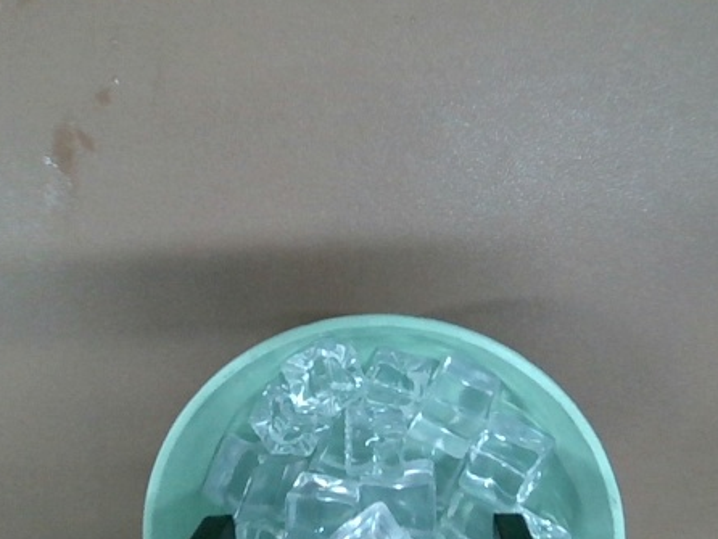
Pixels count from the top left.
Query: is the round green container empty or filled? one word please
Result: filled
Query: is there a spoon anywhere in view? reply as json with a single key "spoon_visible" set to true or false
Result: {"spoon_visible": false}
Query: How far is the smooth green bowl located at x=177, y=475 from me, looking through this camera? (Unit: cm)
Result: 18.0
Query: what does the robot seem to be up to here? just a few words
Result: picking up clear cubes
Query: Please report the distance between the lens and the spot at pixel x=229, y=245. (Unit: cm)
Result: 22.0
